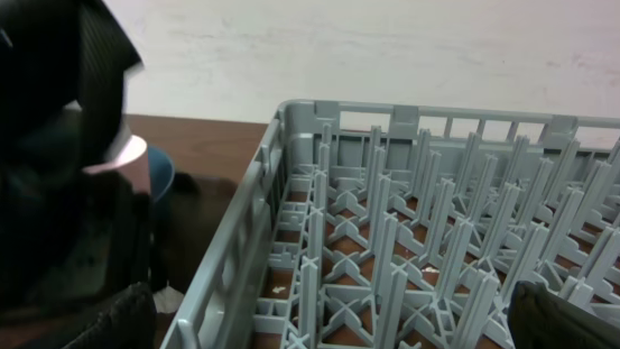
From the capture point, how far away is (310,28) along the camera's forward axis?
1.792ft

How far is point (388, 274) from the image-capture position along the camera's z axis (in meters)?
0.28

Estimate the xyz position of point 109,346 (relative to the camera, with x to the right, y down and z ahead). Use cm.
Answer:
(-4.3, 3.7, 7.8)

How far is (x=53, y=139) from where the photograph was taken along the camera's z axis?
0.15 m

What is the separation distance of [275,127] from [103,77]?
23.4 centimetres

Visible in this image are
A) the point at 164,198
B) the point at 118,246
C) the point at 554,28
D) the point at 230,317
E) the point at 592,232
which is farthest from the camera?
the point at 554,28

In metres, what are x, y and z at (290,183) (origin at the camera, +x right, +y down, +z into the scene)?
(-0.022, 0.011, 0.432)

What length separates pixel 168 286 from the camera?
0.31m

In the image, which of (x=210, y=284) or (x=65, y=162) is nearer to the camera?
(x=65, y=162)

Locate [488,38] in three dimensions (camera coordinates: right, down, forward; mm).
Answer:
(258, -197, 517)

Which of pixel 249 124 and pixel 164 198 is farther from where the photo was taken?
pixel 249 124

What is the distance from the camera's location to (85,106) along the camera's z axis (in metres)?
0.14

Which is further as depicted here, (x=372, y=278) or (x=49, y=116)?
(x=372, y=278)

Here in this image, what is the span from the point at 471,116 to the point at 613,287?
21.6 cm

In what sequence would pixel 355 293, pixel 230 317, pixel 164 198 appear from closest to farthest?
pixel 230 317, pixel 355 293, pixel 164 198

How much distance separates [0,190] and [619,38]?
0.69 meters

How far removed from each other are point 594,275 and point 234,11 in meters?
0.54

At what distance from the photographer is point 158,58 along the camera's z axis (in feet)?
1.98

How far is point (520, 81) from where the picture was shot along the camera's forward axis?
0.54m

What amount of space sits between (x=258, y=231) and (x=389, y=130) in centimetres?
22.1

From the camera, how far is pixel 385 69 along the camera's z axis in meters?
0.56

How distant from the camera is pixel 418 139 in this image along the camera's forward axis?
42.2 centimetres
